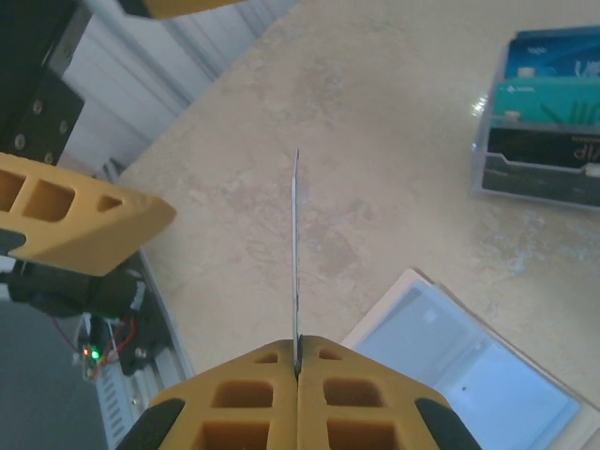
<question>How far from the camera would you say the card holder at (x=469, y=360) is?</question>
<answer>~278 mm</answer>
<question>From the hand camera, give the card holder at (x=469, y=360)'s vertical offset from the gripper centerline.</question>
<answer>146 mm down</answer>
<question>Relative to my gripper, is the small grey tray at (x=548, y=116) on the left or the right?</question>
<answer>right</answer>
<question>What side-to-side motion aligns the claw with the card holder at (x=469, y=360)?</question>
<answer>128 mm to the right</answer>
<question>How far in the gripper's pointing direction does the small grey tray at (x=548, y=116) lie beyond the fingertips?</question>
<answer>~230 mm</answer>
